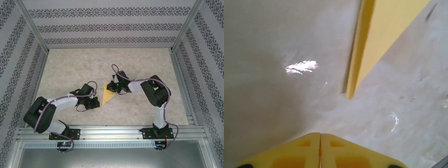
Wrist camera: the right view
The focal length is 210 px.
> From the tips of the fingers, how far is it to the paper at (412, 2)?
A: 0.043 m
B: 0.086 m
B: 0.086 m
